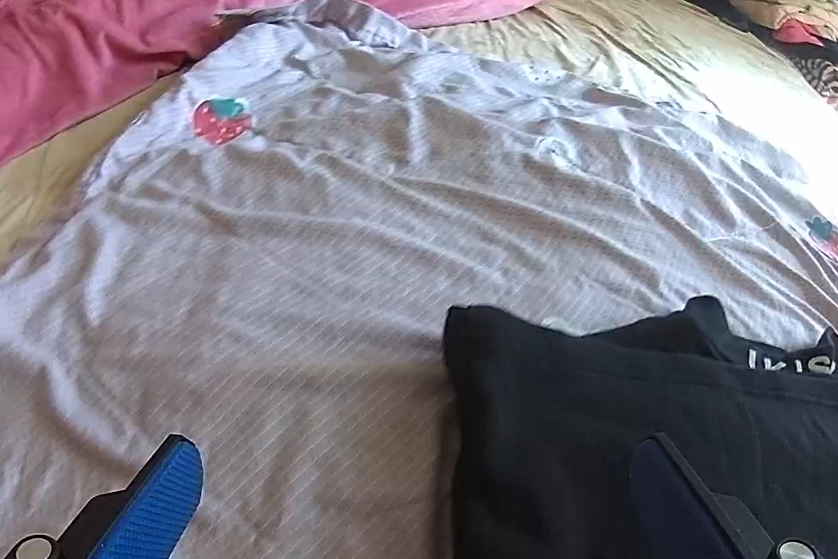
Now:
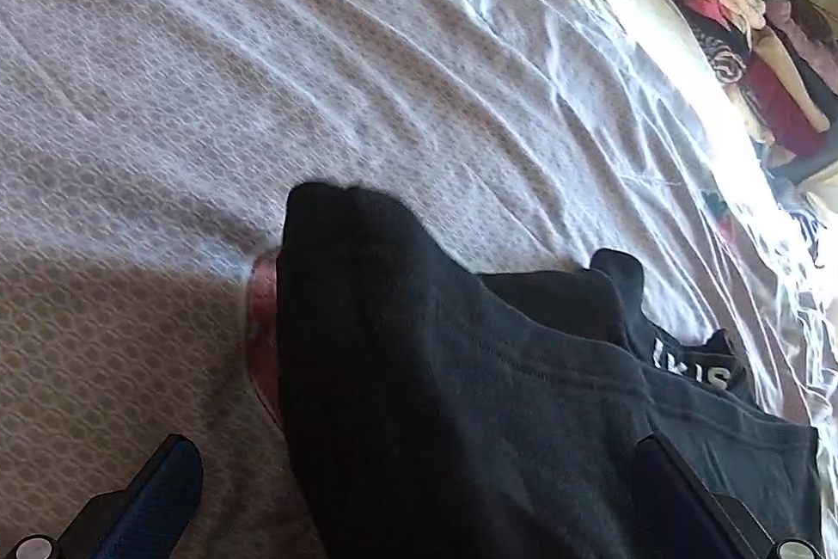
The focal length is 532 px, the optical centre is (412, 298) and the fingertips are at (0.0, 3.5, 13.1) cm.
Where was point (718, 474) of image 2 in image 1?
[828, 439]
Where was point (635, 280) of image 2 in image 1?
[714, 310]
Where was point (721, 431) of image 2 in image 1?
[826, 404]
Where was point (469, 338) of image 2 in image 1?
[553, 363]
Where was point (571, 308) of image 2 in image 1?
[660, 341]
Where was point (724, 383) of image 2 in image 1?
[828, 368]
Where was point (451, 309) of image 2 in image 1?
[533, 351]
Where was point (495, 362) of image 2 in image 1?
[579, 373]
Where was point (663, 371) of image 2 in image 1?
[755, 369]
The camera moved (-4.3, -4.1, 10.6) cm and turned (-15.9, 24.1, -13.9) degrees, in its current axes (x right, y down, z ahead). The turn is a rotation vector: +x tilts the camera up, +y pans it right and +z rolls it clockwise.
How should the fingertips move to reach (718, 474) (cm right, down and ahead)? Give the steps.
Match in image 1: (828, 439)
Lens distortion: too large to triangulate
Depth ≈ 21.2 cm
Right of the camera ≈ 14.5 cm
Down from the camera ≈ 8.3 cm
From the fingertips = (right, down, depth) - fingertips = (14.5, 8.3, 21.2) - (0.0, 3.5, 13.1) = (14.5, 4.8, 8.1) cm
Would the fingertips close on that exact spot? no
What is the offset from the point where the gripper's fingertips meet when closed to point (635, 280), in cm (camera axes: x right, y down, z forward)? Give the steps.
Match in image 1: (714, 310)
Lens distortion: too large to triangulate
Depth ≈ 21.4 cm
Right of the camera ≈ 9.6 cm
Down from the camera ≈ -0.8 cm
From the fingertips = (right, down, depth) - fingertips = (9.6, -0.8, 21.4) - (0.0, 3.5, 13.1) = (9.6, -4.3, 8.3) cm
Would the fingertips close on that exact spot? no
